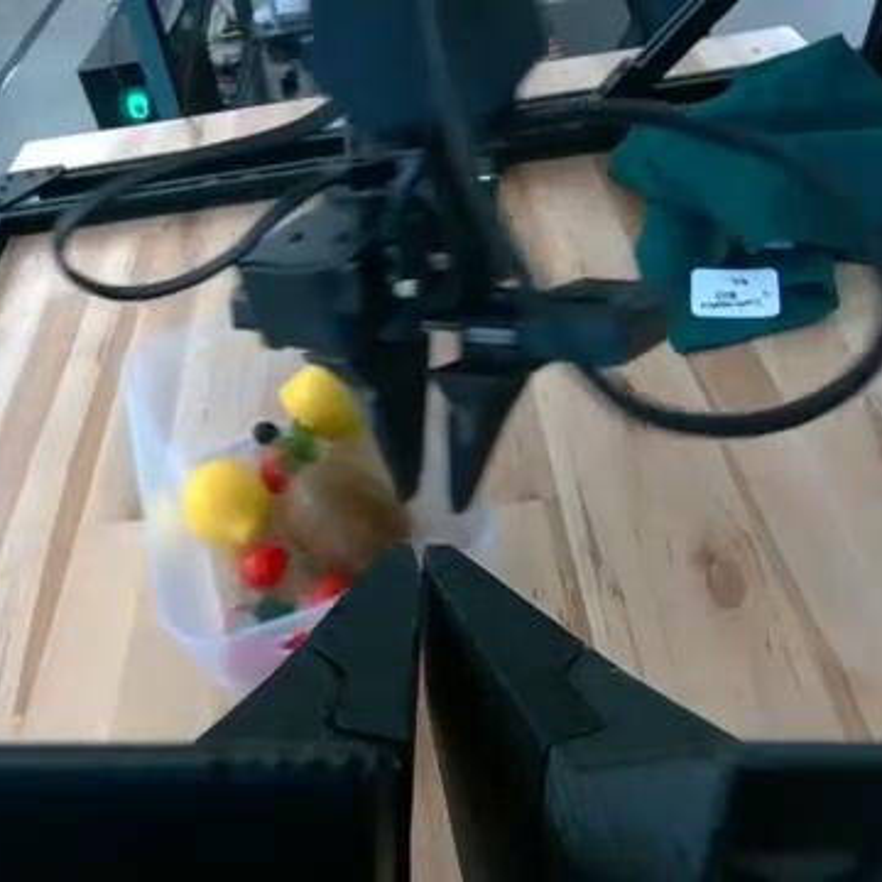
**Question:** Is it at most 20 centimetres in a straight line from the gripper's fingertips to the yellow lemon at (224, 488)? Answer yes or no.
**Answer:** no

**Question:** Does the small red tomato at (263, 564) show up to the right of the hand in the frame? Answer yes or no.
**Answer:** no

